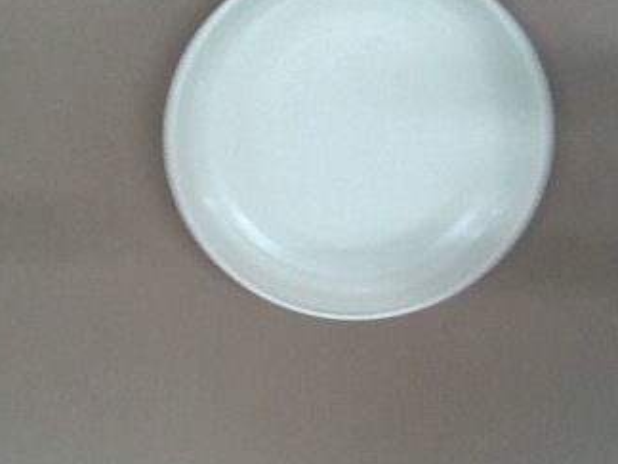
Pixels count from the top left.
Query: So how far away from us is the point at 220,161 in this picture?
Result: Looks like 0.402 m.
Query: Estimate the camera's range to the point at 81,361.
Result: Roughly 0.467 m from the viewpoint.
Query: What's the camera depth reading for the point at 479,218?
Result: 0.410 m or so.
